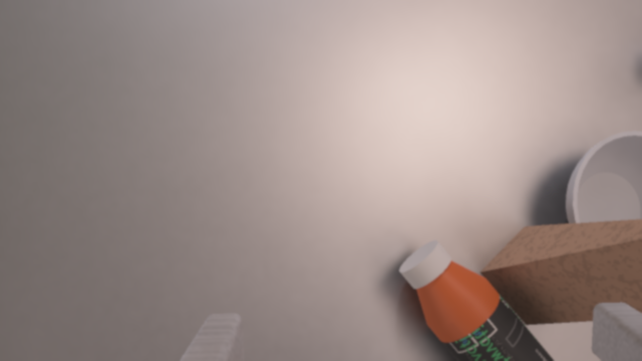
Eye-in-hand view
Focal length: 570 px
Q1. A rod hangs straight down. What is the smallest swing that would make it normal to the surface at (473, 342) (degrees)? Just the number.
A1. 34

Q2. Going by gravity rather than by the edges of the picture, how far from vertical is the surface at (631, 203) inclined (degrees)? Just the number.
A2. 90

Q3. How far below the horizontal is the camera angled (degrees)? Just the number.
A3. 78

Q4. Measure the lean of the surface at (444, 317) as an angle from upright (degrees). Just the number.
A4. 39

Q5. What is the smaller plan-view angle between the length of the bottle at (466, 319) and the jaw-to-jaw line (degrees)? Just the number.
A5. 51

